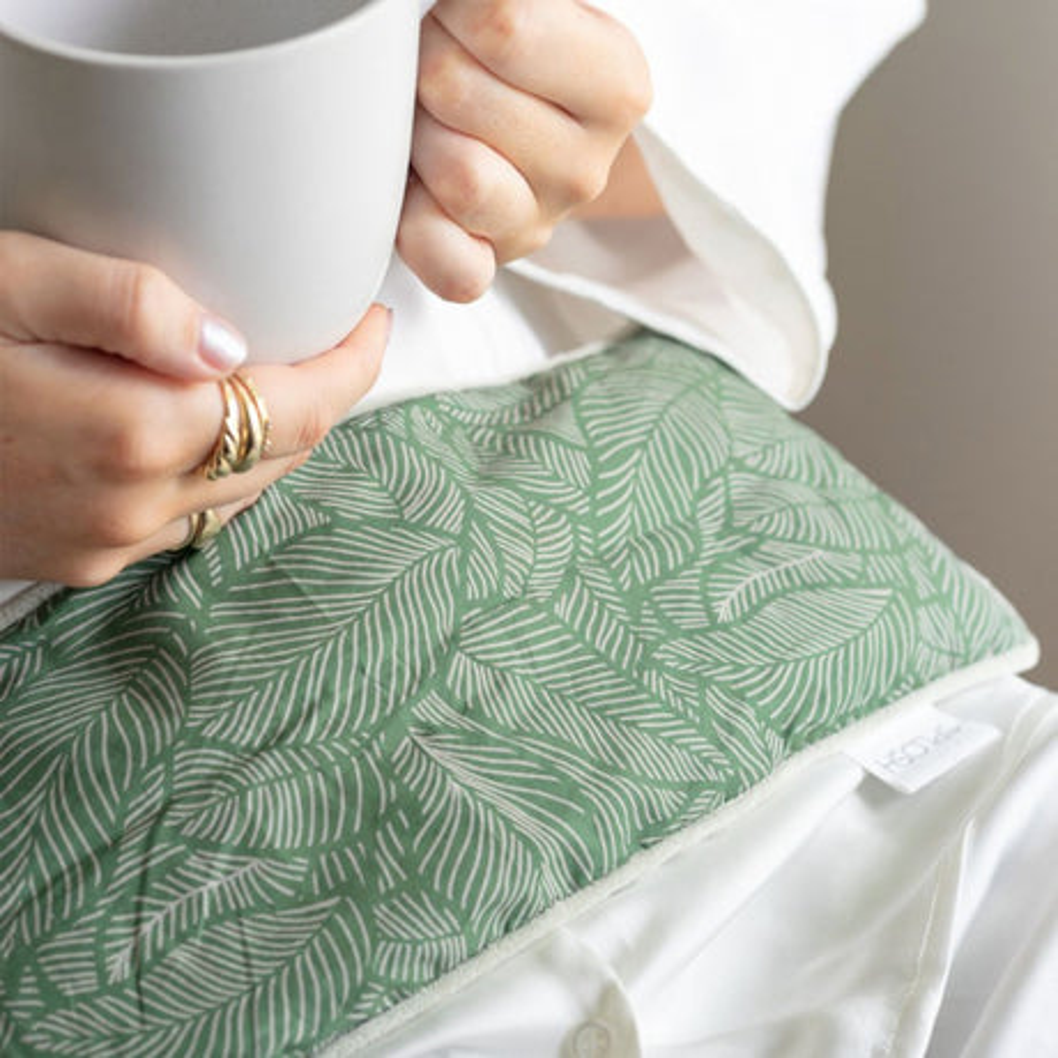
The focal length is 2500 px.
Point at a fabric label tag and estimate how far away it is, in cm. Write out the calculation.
Location: (921, 748)
Edges: (854, 760), (997, 730)
Size in pixels = sqrt((997 - 854)**2 + (760 - 730)**2) = 146 px
Real size ~ 3.3 cm
Distance from the camera = focal length * real size / size in pixels = 2500 * 3.3 / 146 = 56.5 cm
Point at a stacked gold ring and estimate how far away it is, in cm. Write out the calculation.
Location: (240, 431)
Edges: (226, 477), (249, 380)
Size in pixels = sqrt((249 - 226)**2 + (477 - 380)**2) = 100 px
Real size ~ 1.9 cm
Distance from the camera = focal length * real size / size in pixels = 2500 * 1.9 / 100 = 47.5 cm
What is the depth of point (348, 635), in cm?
53.0
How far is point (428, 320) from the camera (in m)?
0.585
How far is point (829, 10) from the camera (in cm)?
65.4
